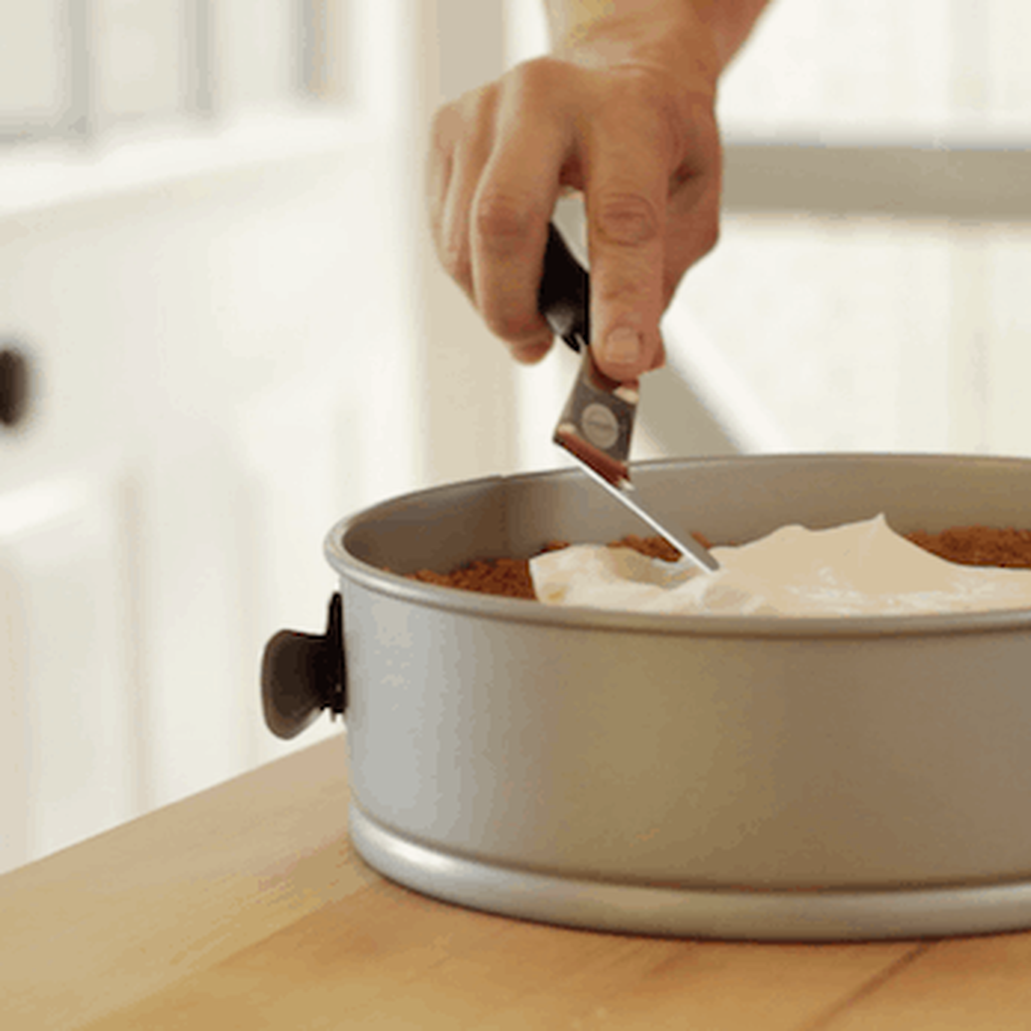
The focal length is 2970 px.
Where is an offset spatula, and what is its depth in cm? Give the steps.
Pixel: (598, 399)
Edges: (551, 227), (702, 568)
Size in the image = sqrt((702 - 551)**2 + (568 - 227)**2) = 373 px
True size ~ 10.5 cm
Depth = focal length * true size / size in the image = 2970 * 10.5 / 373 = 83.6 cm
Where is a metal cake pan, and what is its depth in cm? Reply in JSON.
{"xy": [815, 714], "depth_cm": 67.5}
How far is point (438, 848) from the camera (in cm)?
72.2
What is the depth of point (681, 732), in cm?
67.9
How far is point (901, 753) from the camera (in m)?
0.68
